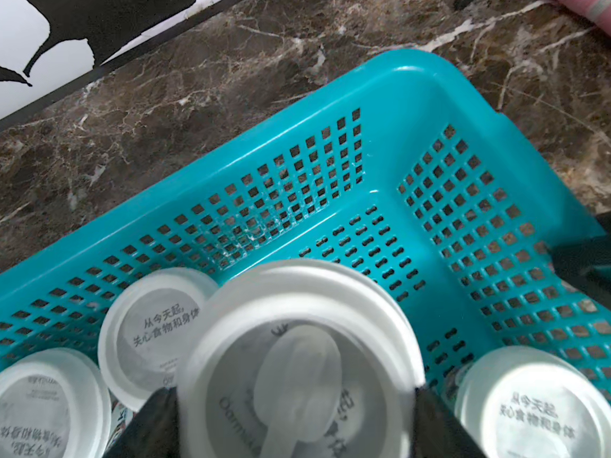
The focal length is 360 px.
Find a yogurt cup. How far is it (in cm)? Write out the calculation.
Pixel: (298, 330)
Edges: (178, 395), (414, 395)
Size in pixels = 414 - 178 = 236 px
True size ≈ 5.9 cm
Depth = focal length × true size / size in pixels = 360 × 5.9 / 236 = 9.0 cm
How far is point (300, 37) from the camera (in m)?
0.339
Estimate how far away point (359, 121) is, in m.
0.214
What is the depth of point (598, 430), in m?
0.162
